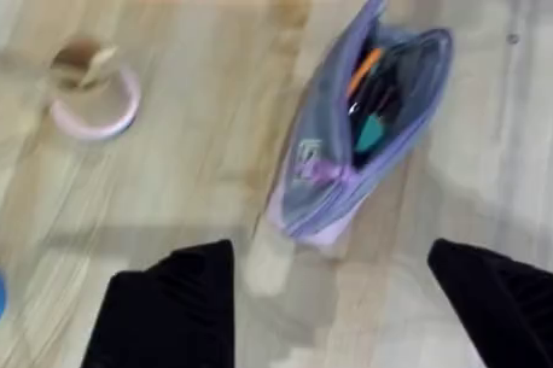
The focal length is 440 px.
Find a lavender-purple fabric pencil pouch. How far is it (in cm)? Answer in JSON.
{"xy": [314, 162], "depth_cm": 35.9}
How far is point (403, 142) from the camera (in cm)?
34.4
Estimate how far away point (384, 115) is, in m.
0.411
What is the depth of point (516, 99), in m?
0.470
